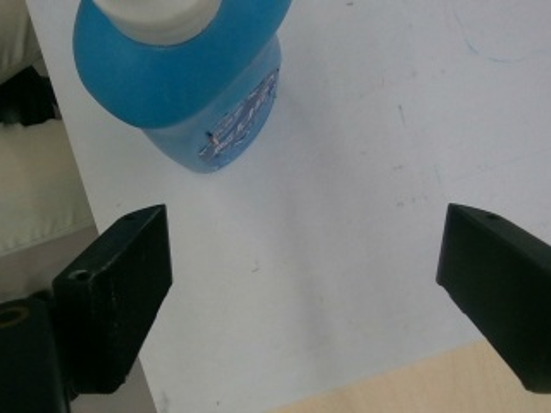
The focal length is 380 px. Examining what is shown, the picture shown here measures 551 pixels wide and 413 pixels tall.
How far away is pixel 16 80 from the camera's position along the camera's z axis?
0.482m

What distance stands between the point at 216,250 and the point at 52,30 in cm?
19.4

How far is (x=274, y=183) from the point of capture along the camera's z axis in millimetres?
271

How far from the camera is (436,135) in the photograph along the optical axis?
0.914 ft

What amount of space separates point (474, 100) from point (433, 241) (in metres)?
0.110

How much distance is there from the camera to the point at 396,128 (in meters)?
0.276

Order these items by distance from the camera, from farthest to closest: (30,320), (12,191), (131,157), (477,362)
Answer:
(12,191) → (477,362) → (131,157) → (30,320)

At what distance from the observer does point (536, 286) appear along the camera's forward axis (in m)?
0.072

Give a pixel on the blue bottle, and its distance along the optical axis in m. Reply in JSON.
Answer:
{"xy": [179, 78], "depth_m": 0.109}

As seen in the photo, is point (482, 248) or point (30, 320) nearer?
point (30, 320)

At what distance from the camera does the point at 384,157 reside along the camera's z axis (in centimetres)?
27.6

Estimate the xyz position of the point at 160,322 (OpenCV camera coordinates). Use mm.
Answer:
(-82, 84, 267)

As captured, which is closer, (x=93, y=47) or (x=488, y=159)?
(x=93, y=47)

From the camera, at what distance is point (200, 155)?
18.5 cm

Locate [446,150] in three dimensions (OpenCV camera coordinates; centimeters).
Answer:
(12.7, -4.2, 27.9)

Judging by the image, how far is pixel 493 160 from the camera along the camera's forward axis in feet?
0.925

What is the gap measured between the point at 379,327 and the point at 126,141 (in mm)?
228

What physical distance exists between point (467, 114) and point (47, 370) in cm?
30.2
